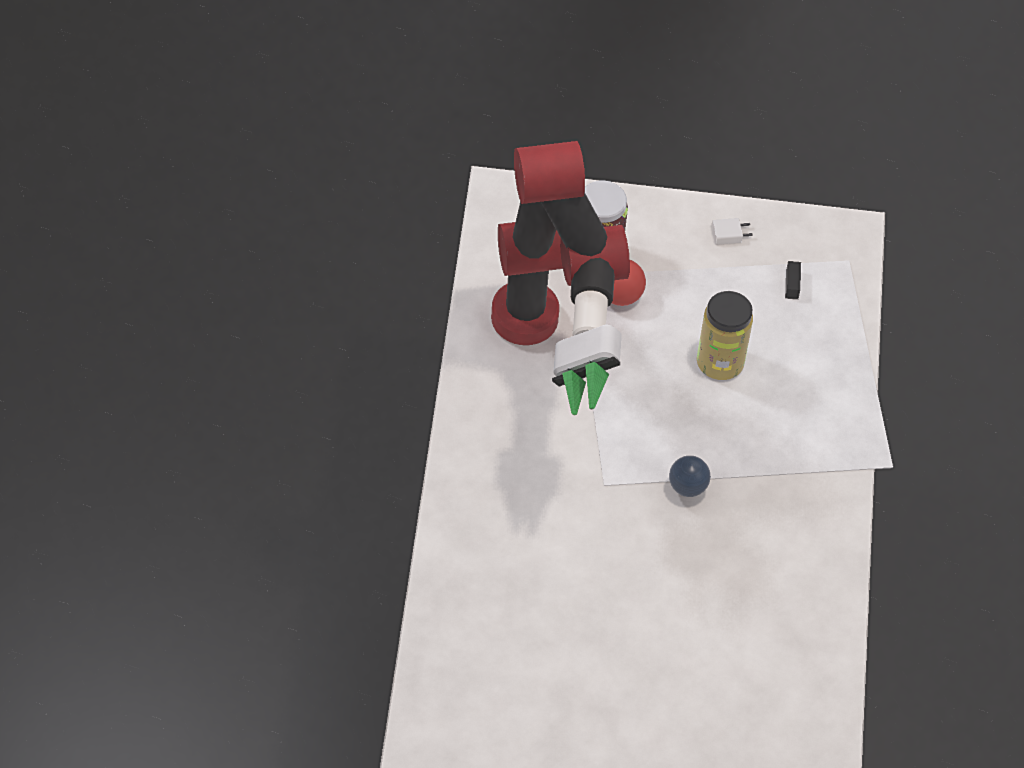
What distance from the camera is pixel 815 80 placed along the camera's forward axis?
5093 millimetres

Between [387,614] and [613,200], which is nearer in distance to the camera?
[613,200]

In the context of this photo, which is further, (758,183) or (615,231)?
(758,183)

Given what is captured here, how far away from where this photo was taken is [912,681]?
4.39m

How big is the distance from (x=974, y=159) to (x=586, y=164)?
2.299 ft

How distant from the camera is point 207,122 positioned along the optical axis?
4.97 m

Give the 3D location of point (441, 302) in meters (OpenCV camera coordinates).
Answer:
(-0.121, -0.140, 4.771)

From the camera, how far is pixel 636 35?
513.7cm

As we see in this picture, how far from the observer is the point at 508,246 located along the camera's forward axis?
377.4 centimetres

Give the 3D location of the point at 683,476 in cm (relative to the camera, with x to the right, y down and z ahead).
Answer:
(23.1, 12.5, 375.4)

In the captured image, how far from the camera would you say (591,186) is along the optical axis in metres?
3.92

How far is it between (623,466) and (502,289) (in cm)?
32.2

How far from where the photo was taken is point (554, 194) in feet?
11.68

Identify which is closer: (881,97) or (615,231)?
(615,231)

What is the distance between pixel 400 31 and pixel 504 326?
4.431ft

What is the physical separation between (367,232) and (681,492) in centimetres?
125.5

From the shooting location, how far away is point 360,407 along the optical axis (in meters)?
4.64
